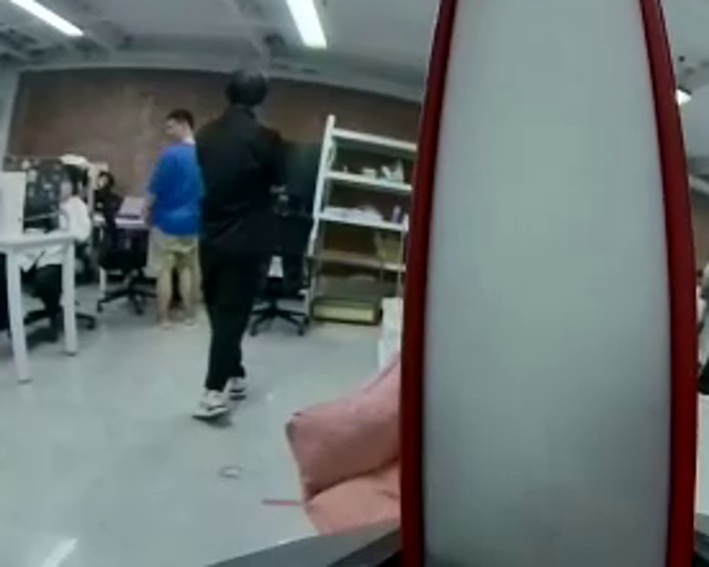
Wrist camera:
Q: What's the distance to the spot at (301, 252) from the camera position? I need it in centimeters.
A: Approximately 321.7 cm.
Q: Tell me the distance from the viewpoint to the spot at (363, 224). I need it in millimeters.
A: Estimated at 3966 mm.
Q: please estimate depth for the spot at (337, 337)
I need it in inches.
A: Roughly 131.5 in.
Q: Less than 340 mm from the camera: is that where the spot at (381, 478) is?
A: No
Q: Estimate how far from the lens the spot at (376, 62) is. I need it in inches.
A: About 164.5 in from the camera.
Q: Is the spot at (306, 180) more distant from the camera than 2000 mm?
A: Yes
